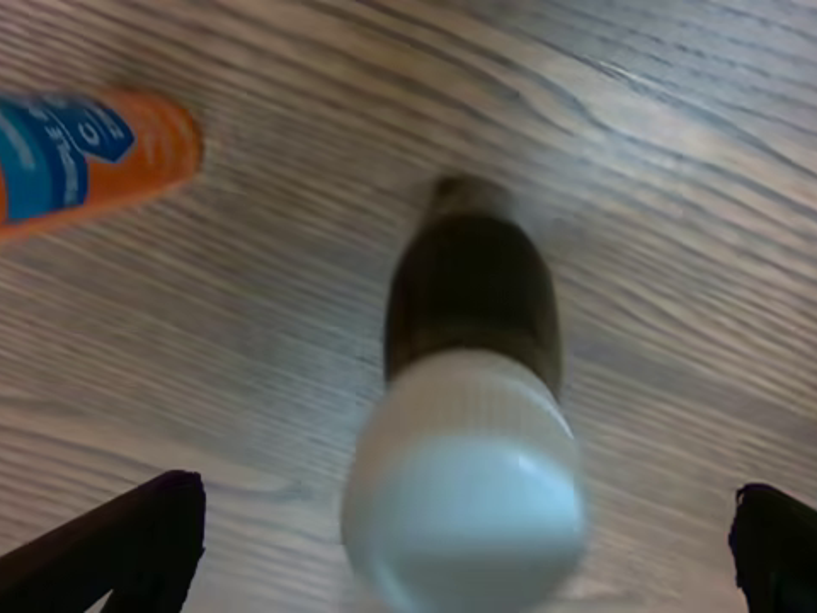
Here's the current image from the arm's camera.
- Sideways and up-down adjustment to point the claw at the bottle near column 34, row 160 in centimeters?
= 7.8 to the left and 5.2 up
